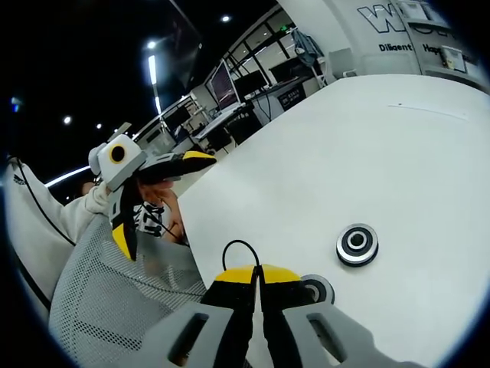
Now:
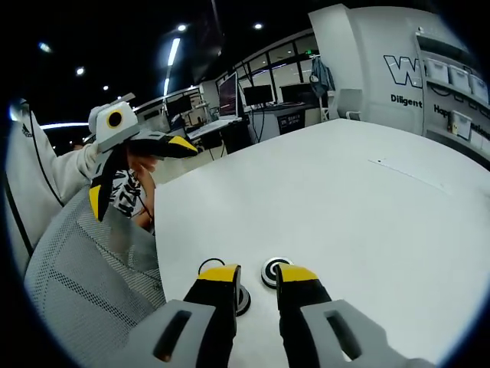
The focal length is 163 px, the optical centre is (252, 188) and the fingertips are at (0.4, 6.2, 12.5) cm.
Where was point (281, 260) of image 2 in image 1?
[358, 228]
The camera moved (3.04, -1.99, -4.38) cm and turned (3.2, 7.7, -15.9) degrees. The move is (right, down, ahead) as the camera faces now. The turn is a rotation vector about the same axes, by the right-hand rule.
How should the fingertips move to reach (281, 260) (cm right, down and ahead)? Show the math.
In image 1: (358, 228)
Lens distortion: too large to triangulate
Depth ≈ 18.5 cm
Right of the camera ≈ 3.6 cm
Down from the camera ≈ 8.9 cm
Offset = (right, down, depth) - fingertips = (3.6, 8.9, 18.5) - (0.4, 6.2, 12.5) = (3.2, 2.7, 6.0) cm
Is that point where the fingertips would close? no
